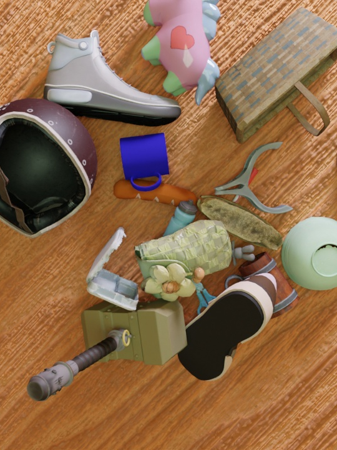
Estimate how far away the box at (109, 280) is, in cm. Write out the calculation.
Opposite edges: (116, 229), (136, 310)
Physical size across the line of sight: about 15.0 cm
Size in pixels = sqrt((136 - 116)^2 + (310 - 229)^2) = 83 px
Focal length: about 570 px
Depth = focal length * physical size / size in pixels = 570 * 15.0 / 83 = 103.0 cm
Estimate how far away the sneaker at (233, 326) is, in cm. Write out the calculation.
Opposite edges: (272, 274), (188, 370)
Physical size across the line of sight: about 24.2 cm
Size in pixels = sqrt((272 - 188)^2 + (370 - 274)^2) = 128 px
Depth = focal length * physical size / size in pixels = 570 * 24.2 / 128 = 107.8 cm
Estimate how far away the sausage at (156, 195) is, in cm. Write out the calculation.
Opposite edges: (113, 187), (197, 197)
Physical size across the line of sight: about 16.5 cm
Size in pixels = sqrt((197 - 113)^2 + (197 - 187)^2) = 85 px
Depth = focal length * physical size / size in pixels = 570 * 16.5 / 85 = 110.6 cm
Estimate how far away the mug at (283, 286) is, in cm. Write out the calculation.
Opposite edges: (242, 264), (285, 312)
Physical size across the line of sight: about 12.7 cm
Size in pixels = sqrt((285 - 242)^2 + (312 - 264)^2) = 64 px
Depth = focal length * physical size / size in pixels = 570 * 12.7 / 64 = 113.1 cm
